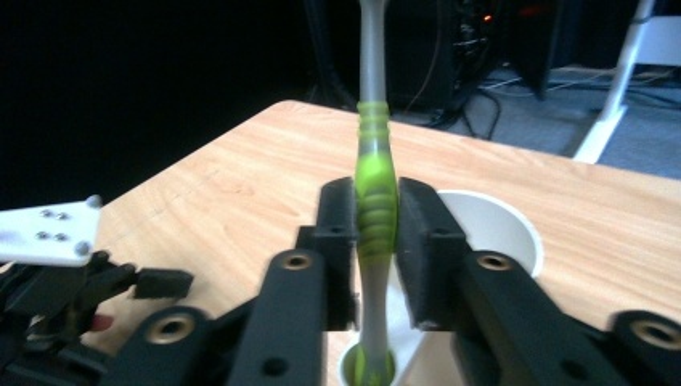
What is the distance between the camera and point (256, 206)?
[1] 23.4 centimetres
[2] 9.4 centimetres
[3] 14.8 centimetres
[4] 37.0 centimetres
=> 4
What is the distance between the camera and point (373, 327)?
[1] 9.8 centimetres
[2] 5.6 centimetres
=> 1
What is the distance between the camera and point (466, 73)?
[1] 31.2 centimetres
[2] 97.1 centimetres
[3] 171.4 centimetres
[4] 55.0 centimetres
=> 3
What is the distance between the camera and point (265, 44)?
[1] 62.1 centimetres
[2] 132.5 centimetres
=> 2
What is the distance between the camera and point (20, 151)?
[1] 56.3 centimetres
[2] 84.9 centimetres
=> 2
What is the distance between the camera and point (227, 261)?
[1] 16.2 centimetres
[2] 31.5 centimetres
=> 2
